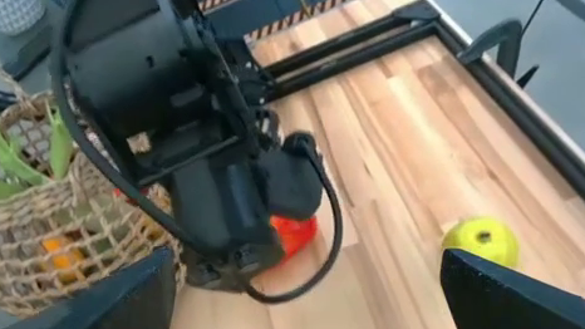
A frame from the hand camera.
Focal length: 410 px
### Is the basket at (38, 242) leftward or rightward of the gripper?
left

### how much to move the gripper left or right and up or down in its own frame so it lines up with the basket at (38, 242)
25.3 cm left, 13.5 cm down

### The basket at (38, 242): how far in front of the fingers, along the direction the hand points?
roughly 27.1 cm

